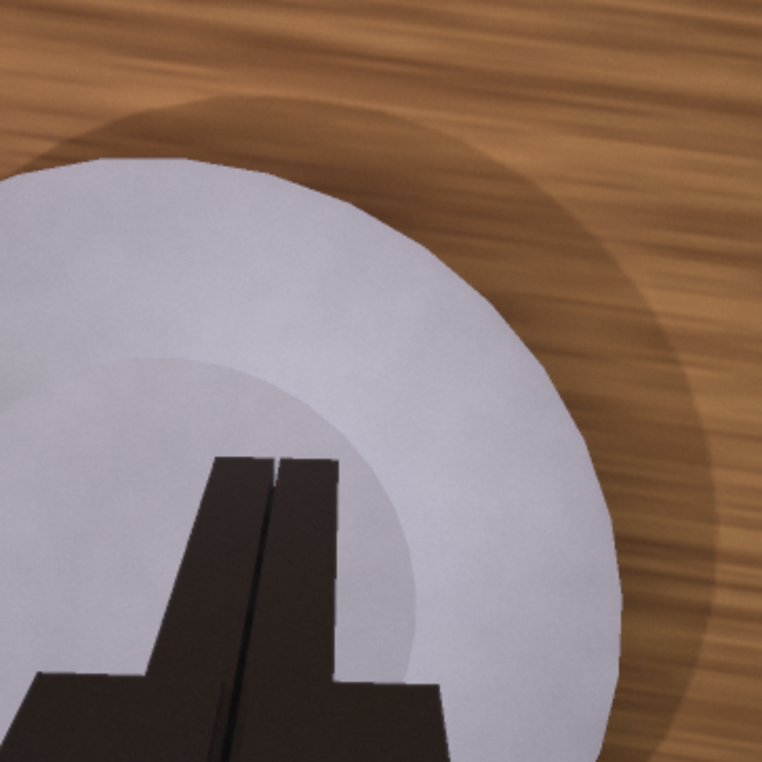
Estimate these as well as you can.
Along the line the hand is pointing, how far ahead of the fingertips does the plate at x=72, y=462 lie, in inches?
About 2.6 in along the axis.
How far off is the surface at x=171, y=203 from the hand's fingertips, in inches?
3.3 in in a straight line.
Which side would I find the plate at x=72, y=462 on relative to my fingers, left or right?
Left, no doubt.
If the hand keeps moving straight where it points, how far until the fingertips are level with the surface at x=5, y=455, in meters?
That'd be 0.066 m.
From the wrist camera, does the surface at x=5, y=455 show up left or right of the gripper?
Hmm, left.
